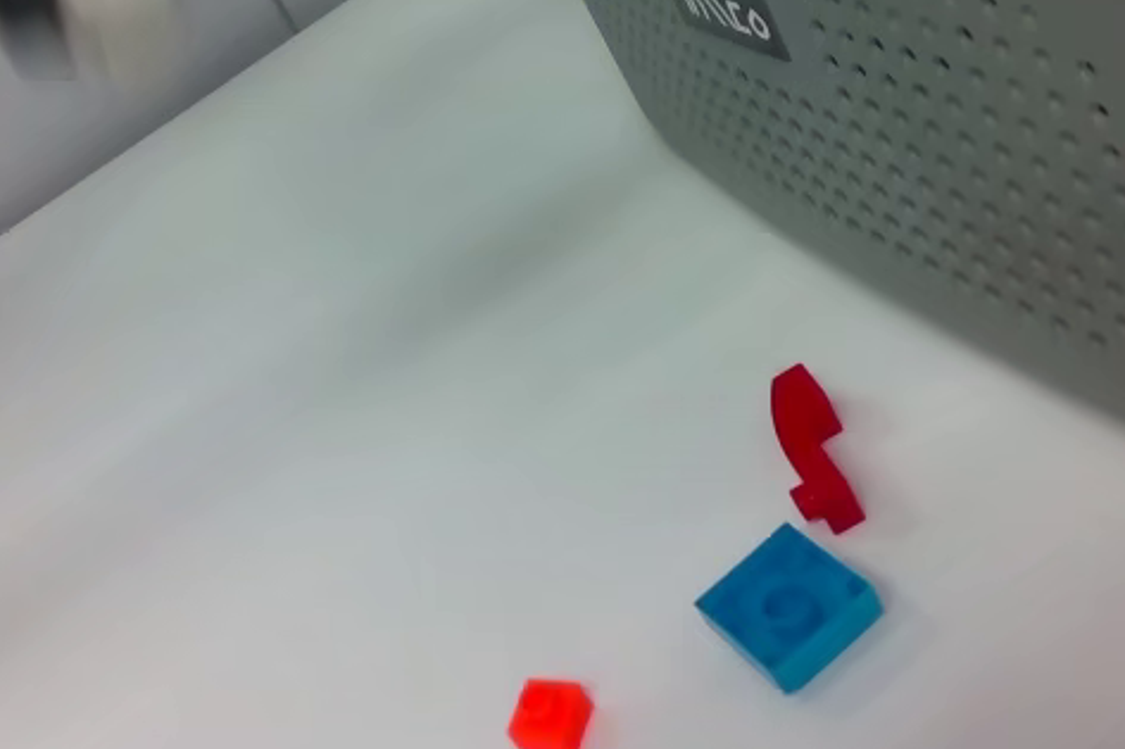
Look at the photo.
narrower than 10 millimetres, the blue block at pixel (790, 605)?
no
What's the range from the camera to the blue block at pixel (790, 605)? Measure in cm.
Depth: 34.6 centimetres.
